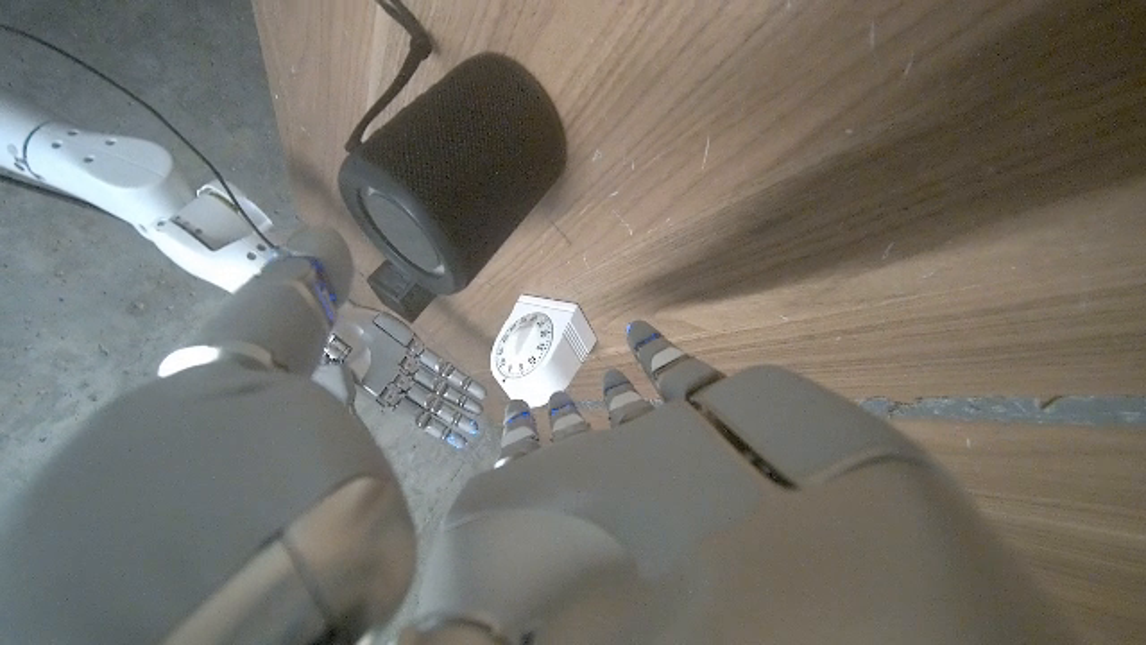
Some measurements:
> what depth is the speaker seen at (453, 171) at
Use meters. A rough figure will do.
0.19 m.
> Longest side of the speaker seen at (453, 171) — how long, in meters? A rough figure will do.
0.12 m.
